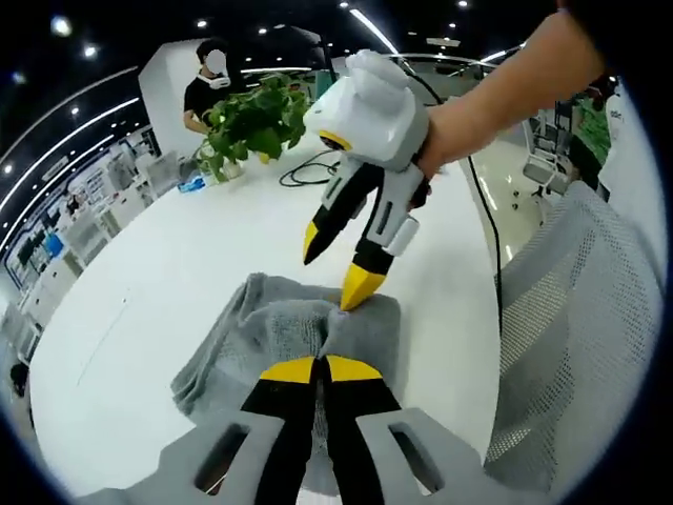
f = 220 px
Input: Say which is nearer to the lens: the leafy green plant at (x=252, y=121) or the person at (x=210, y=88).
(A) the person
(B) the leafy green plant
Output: B
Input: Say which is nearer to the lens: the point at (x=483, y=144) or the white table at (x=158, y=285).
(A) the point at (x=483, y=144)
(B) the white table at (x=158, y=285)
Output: A
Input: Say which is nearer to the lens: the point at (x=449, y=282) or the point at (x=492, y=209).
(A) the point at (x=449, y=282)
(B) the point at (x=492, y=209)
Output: A
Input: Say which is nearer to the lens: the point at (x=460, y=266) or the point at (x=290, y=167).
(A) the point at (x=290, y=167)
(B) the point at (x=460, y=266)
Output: B
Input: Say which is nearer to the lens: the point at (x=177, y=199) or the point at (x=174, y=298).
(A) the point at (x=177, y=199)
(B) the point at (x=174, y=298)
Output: B
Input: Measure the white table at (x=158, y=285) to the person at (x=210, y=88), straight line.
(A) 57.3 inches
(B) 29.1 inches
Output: A
